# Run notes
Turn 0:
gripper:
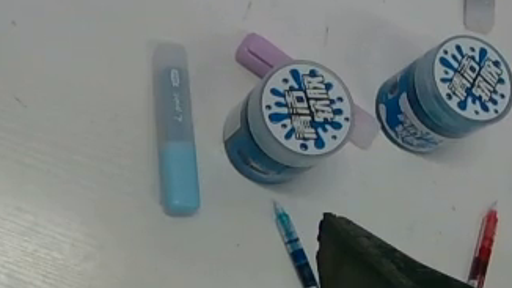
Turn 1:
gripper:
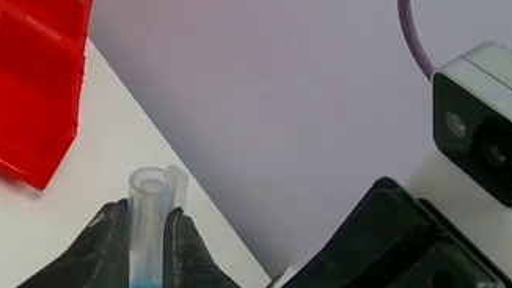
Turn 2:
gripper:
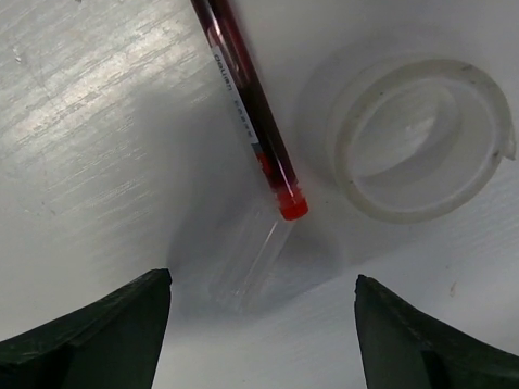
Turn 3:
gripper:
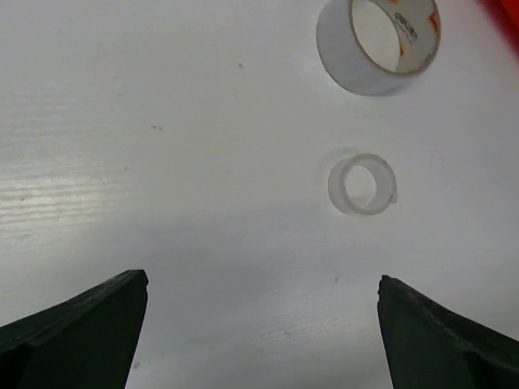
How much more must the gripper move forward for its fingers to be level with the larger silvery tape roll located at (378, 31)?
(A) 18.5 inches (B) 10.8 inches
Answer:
B
